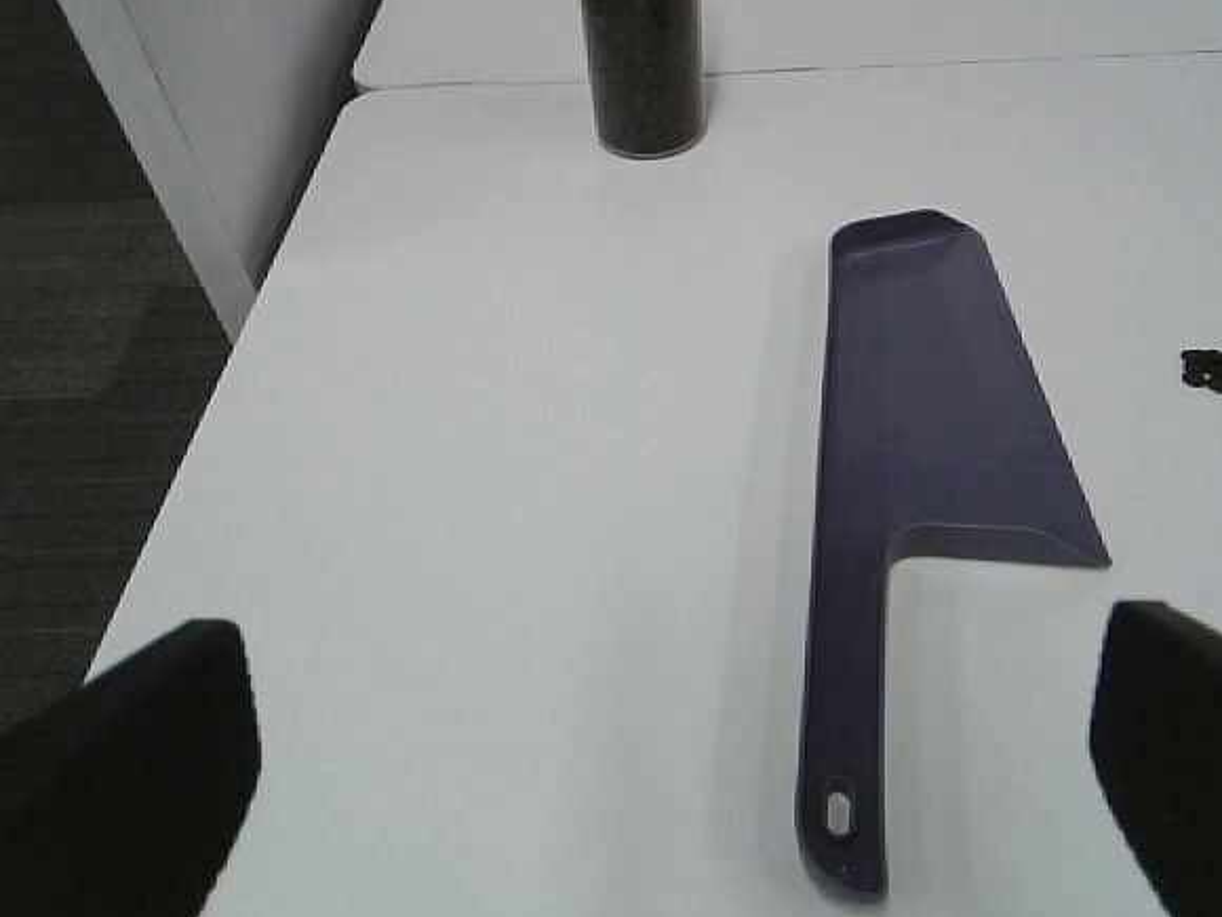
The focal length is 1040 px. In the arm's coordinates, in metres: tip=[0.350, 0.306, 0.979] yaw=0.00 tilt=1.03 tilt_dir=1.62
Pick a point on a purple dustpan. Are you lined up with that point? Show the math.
Purple dustpan: at (938, 475)
Spot straight below the gripper: below the picture
Gap right in the picture ≈ 0.101 m
Gap up in the picture ≈ 0.201 m
Picture right, in the arm's axes = (cos(yaw), sin(yaw)) = (cos(0.00), sin(0.00)) = (1.000, 0.000)
Picture up, in the arm's axes = (-sin(yaw), cos(yaw)) = (0.000, 1.000)
Move = gap right * picture right + gap up * picture up = 0.101 * (1.000, 0.000) + 0.201 * (0.000, 1.000) = (0.101, 0.201) m
Goal = tip + move = (0.350, 0.306) + (0.101, 0.201) = (0.451, 0.507) m
Length of the move = sqrt(0.101^2 + 0.201^2) = 0.225 m
Lined up (within 0.02 m)? 0.225 >= 0.02, so no
